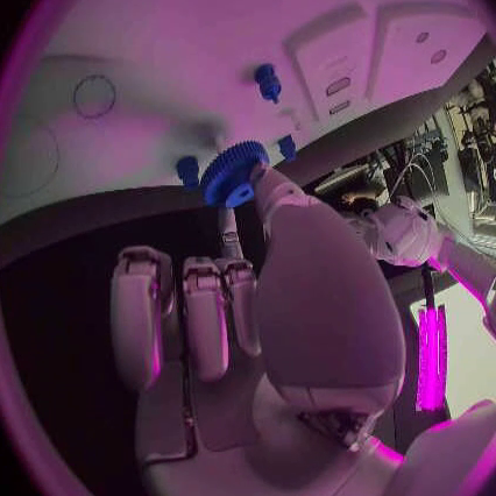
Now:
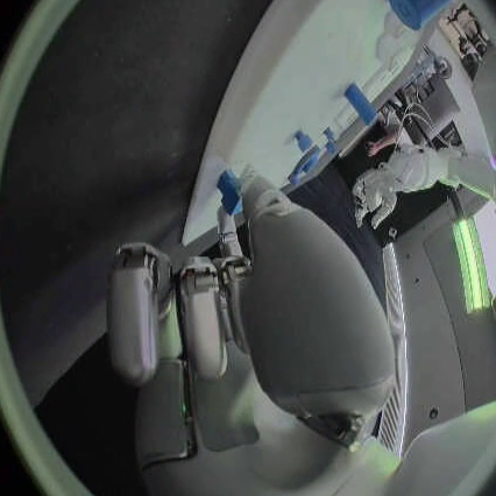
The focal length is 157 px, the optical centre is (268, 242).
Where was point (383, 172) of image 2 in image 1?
[367, 223]
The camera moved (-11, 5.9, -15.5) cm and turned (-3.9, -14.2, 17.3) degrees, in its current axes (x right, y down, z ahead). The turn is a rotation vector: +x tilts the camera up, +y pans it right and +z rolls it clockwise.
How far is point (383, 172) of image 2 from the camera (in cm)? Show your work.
In image 1: (367, 223)
Lens distortion: too large to triangulate
Depth by eye ≈ 33.0 cm
